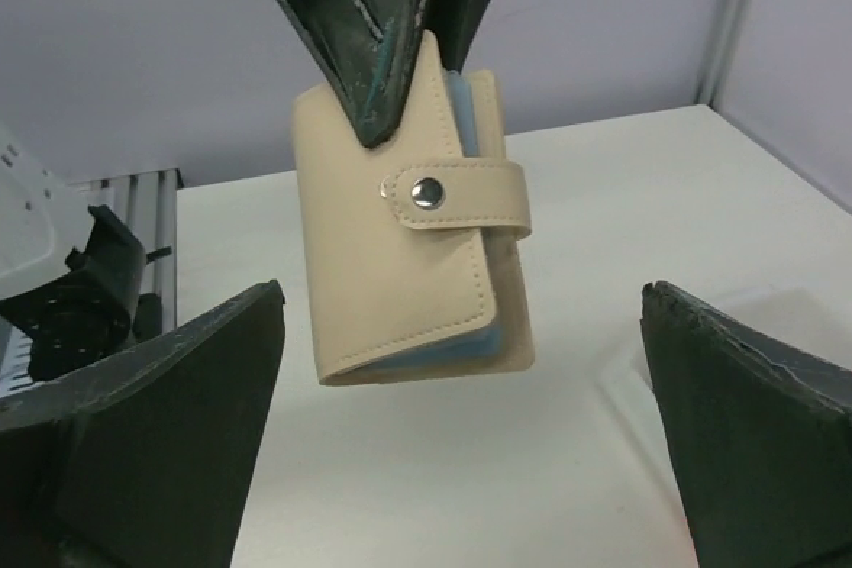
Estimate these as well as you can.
Question: Please check if the fingers are aligned to the card holder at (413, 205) within 42 millimeters.
A. No
B. Yes
Answer: B

Question: In the approach direction, what's the distance between the fingertips and the card holder?
A. 38 millimeters
B. 18 millimeters
C. 26 millimeters
Answer: A

